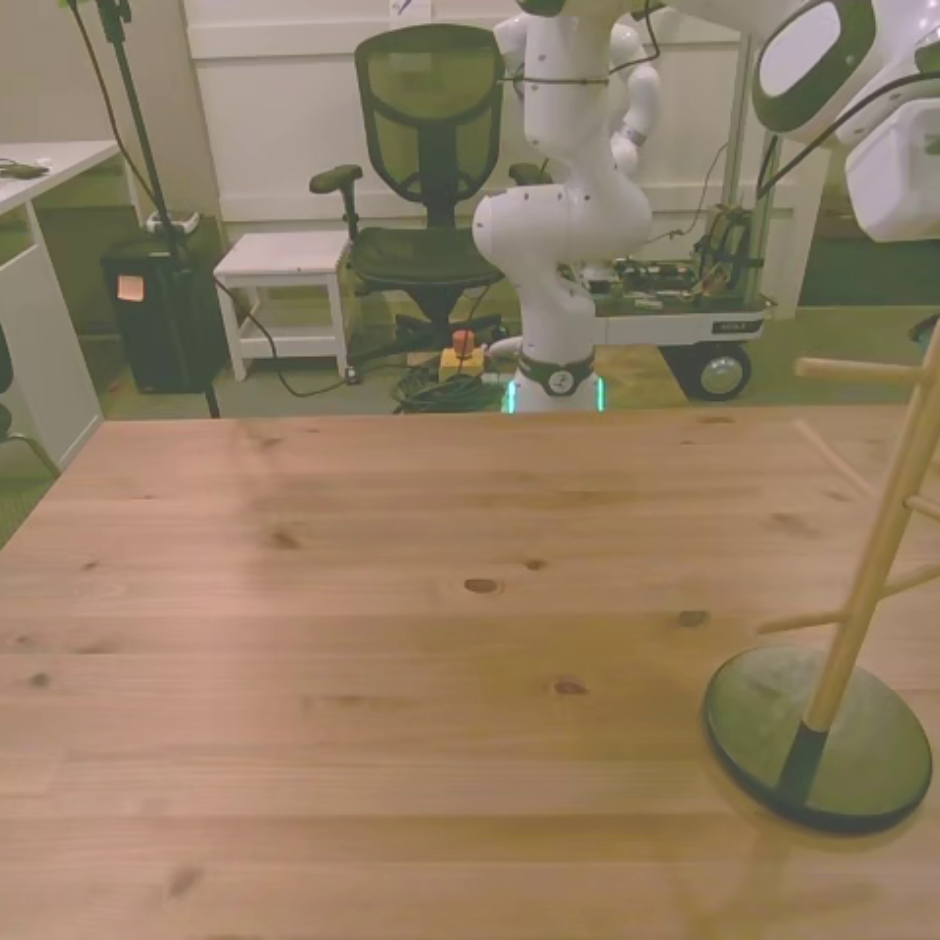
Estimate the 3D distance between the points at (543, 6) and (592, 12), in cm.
6.4
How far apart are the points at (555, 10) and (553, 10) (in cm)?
0.2
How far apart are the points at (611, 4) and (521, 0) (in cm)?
10.2
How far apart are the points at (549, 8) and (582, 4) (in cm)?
3.8
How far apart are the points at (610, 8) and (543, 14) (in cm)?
7.7
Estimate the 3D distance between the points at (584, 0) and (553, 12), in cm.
3.5
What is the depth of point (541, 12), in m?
0.852
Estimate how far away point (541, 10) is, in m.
0.847
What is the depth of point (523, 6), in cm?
85.3
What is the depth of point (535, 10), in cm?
84.8
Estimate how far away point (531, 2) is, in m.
0.839
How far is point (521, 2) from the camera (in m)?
0.850
